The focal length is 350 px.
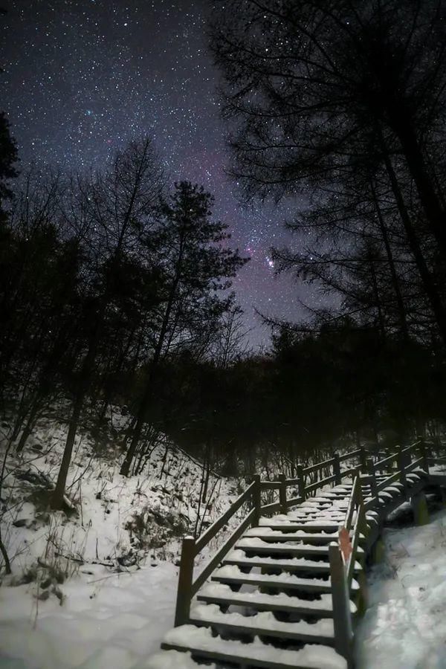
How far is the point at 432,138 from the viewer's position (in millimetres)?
5672

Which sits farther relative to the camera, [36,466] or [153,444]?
[153,444]

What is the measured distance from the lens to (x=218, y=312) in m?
14.1

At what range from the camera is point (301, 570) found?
17.9 ft

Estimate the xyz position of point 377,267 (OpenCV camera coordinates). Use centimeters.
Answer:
(334, -145, 753)

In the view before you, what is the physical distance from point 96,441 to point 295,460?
12.5 meters

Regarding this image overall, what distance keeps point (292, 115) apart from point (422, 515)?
1117cm

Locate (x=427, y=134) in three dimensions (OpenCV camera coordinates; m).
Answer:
(3.25, -3.16, 5.54)

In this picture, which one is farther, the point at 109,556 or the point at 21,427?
the point at 21,427

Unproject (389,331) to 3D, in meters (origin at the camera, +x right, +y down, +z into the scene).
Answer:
(3.59, -0.06, 7.51)

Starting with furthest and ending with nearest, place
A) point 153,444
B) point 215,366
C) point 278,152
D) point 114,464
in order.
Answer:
1. point 215,366
2. point 153,444
3. point 114,464
4. point 278,152

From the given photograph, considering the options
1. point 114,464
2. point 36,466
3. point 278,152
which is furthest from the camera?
point 114,464

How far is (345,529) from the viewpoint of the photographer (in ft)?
15.5

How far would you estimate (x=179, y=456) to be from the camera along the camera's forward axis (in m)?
16.8

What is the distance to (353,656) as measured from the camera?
4.12m

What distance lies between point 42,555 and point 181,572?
300 cm

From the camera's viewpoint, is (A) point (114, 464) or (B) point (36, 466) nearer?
(B) point (36, 466)

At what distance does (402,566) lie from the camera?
6.55m

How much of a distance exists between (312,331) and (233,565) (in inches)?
180

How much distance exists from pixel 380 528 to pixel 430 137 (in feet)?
28.2

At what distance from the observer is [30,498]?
7.44 meters

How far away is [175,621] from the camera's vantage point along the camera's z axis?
4.76m

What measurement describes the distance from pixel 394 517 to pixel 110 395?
12.2 meters
